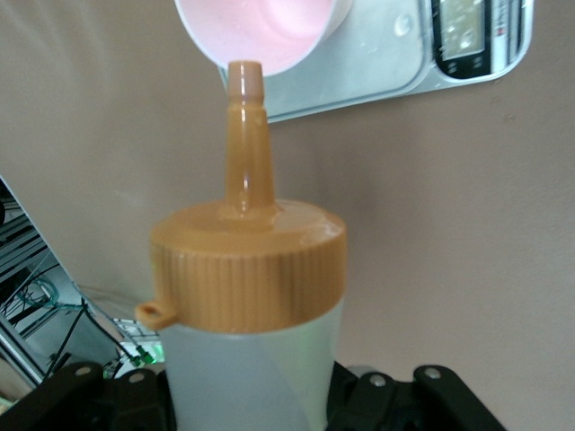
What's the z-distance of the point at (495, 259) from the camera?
Seen from the camera, the point at (495, 259) lies at a depth of 11.7 inches.
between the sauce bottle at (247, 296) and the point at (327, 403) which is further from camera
Of the sauce bottle at (247, 296) and the point at (327, 403), the more distant from the viewpoint is the point at (327, 403).
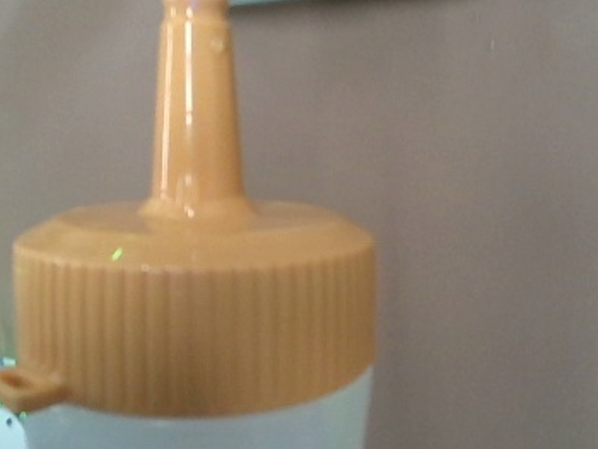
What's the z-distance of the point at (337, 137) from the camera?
Seen from the camera, the point at (337, 137) lies at a depth of 15.9 inches.
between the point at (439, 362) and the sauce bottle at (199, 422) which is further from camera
Of the point at (439, 362) and the sauce bottle at (199, 422), the more distant from the viewpoint is the point at (439, 362).
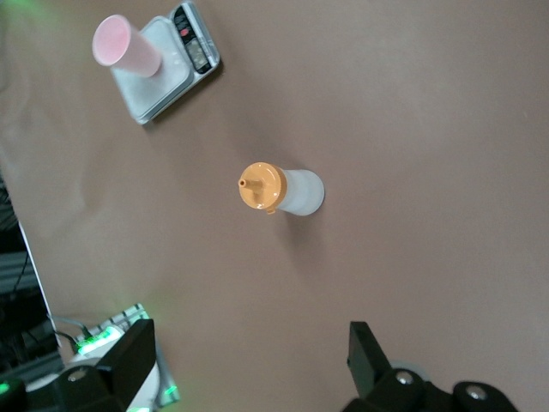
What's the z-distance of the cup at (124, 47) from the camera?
Seen from the camera, the cup at (124, 47) lies at a depth of 19.9 inches.
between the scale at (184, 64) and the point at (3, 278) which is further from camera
Of the scale at (184, 64) and the point at (3, 278), the more distant from the viewpoint is the point at (3, 278).
